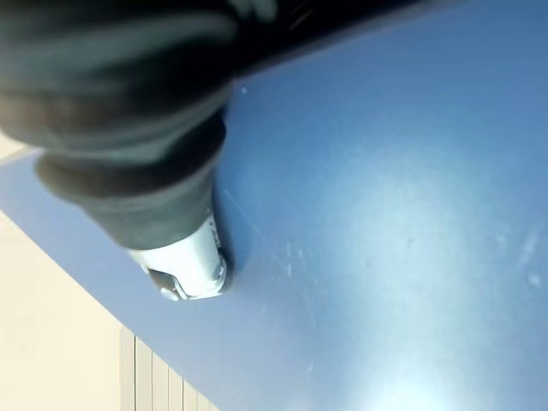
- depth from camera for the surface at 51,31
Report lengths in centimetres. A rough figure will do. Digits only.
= 4
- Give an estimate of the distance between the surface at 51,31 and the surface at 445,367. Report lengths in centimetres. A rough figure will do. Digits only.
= 19
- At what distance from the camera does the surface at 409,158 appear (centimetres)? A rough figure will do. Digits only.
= 8
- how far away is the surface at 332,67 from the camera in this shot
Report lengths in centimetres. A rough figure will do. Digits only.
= 7
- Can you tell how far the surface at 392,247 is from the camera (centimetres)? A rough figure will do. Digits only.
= 10
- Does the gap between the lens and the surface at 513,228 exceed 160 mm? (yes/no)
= no
